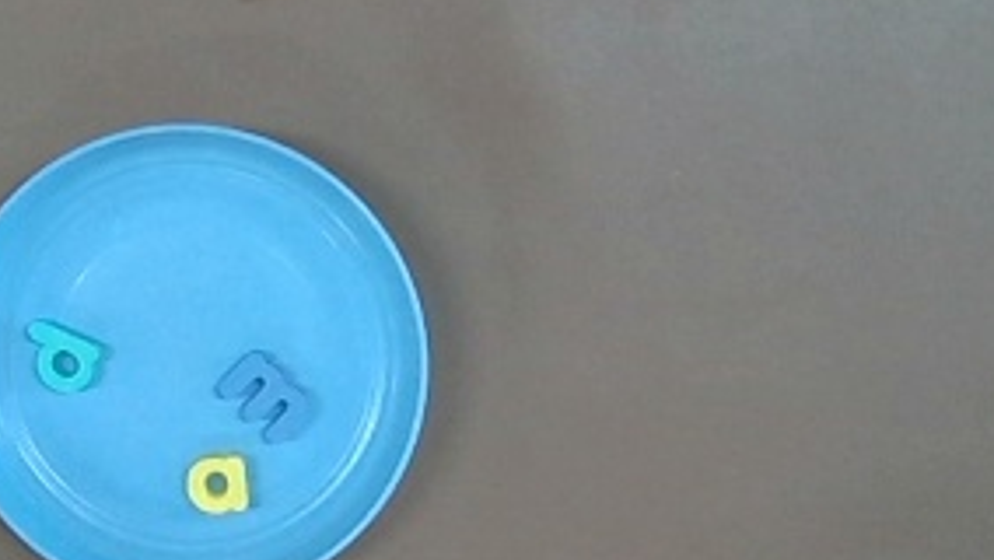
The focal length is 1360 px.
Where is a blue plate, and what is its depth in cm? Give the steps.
Pixel: (183, 323)
Edges: (15, 194), (354, 533)
Apparent span = √((354 − 15)² + (533 − 194)²) = 479 px
Actual span ≈ 19.7 cm
Depth = focal length × actual span / apparent span = 1360 × 19.7 / 479 = 55.9 cm
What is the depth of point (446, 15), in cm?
56.2
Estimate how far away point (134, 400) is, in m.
0.58
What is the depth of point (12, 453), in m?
0.57
